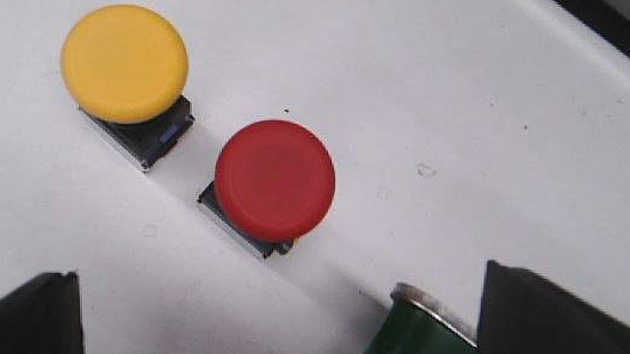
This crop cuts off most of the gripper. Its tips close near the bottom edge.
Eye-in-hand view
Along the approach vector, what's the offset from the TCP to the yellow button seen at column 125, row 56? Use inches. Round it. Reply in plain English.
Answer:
In the pointing direction, the distance still to close between the jaws and the yellow button seen at column 125, row 56 is 3 inches.
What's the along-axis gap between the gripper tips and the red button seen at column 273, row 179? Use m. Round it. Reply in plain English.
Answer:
The gripper's remaining advance to be level with the red button seen at column 273, row 179 is 0.07 metres.
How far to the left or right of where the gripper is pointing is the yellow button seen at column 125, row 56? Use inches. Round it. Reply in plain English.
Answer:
Seen from the wrist camera, the yellow button seen at column 125, row 56 is offset from the fingertips by 2 inches left.
